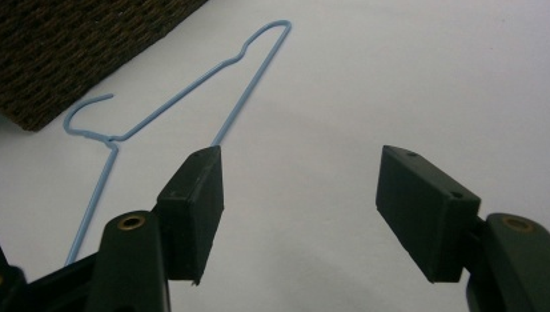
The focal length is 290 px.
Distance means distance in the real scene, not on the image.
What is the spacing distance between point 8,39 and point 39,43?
0.022m

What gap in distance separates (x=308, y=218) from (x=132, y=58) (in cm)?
30.2

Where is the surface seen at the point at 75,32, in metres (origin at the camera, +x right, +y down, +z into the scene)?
(-0.209, -0.129, 0.299)

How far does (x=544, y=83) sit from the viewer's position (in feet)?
0.691

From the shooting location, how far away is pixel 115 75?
345 millimetres

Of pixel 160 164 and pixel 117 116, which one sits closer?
pixel 160 164

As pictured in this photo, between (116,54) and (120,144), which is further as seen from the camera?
(116,54)

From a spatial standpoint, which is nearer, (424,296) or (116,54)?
(424,296)

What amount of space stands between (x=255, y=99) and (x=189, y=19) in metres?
0.190

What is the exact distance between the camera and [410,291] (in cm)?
15.9

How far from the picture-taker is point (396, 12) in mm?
292

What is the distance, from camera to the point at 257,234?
197 millimetres

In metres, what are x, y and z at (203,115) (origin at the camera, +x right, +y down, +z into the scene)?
(-0.068, -0.039, 0.274)

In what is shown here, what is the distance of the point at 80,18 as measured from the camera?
11.71 inches

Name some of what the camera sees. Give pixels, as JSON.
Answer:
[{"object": "flat hanger", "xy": [192, 88]}]

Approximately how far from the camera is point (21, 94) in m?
0.293

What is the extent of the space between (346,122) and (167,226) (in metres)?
0.187

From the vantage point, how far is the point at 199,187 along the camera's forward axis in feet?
0.246
